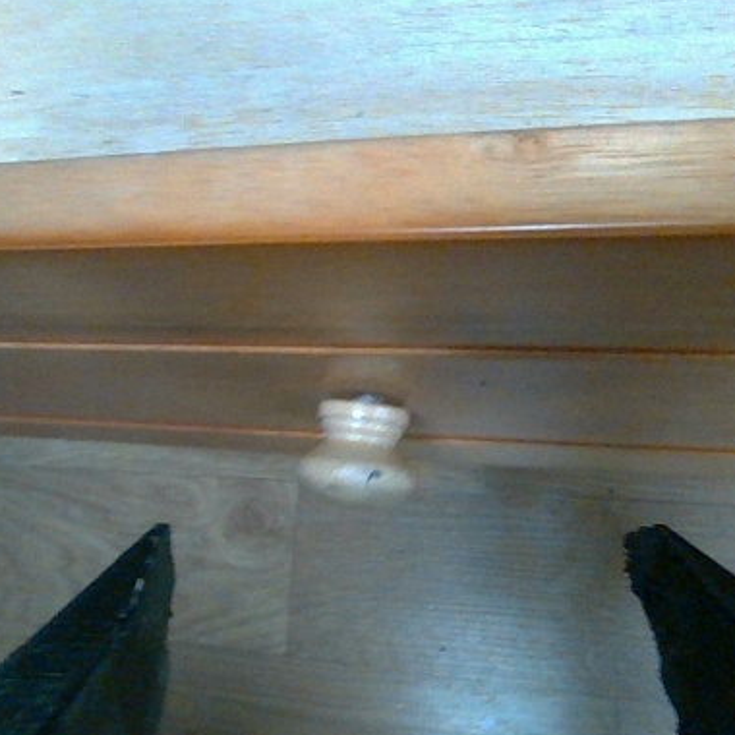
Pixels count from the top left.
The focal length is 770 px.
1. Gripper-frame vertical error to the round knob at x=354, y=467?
Move 2.0 cm down.
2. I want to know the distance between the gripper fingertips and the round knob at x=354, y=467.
My estimate: 4.8 cm.
